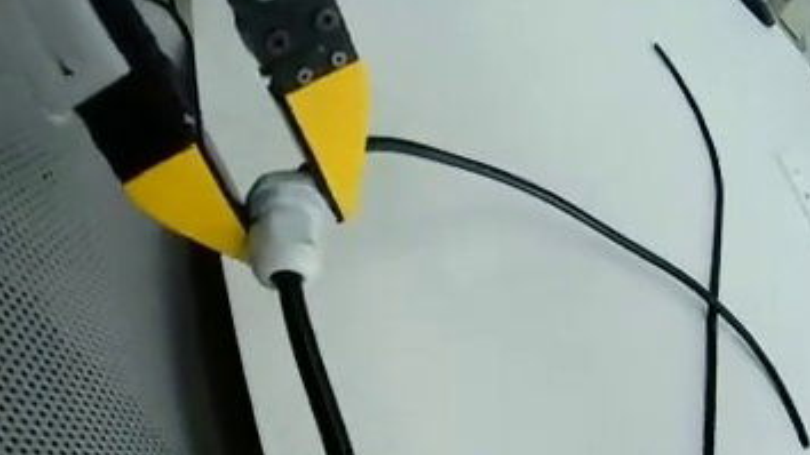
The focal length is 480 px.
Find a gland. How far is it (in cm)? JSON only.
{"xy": [278, 225], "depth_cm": 12.2}
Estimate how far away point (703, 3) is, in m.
0.567
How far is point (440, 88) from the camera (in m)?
0.309
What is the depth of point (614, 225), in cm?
28.4
